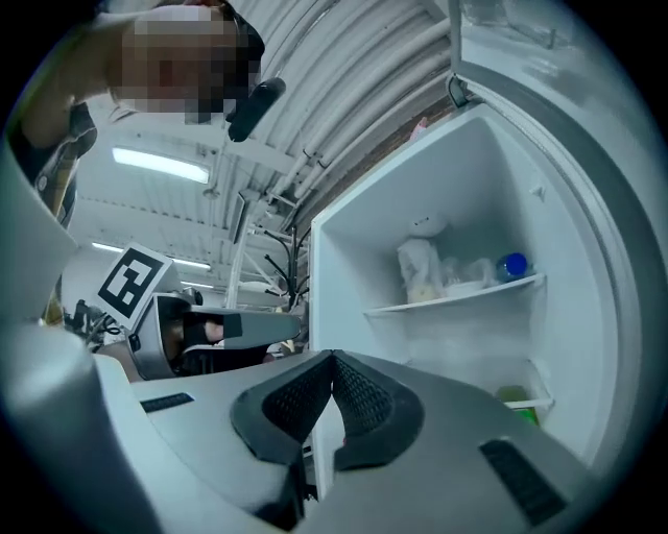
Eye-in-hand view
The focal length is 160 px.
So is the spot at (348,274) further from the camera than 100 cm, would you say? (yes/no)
no
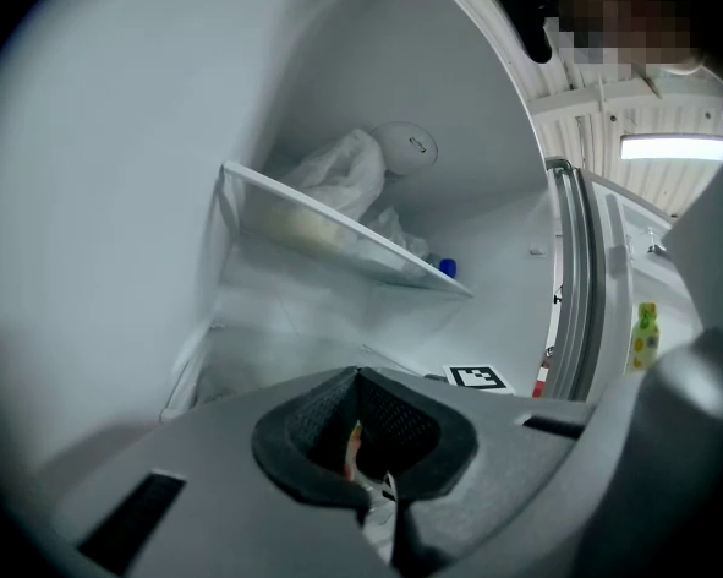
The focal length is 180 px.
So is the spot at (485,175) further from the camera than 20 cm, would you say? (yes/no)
yes
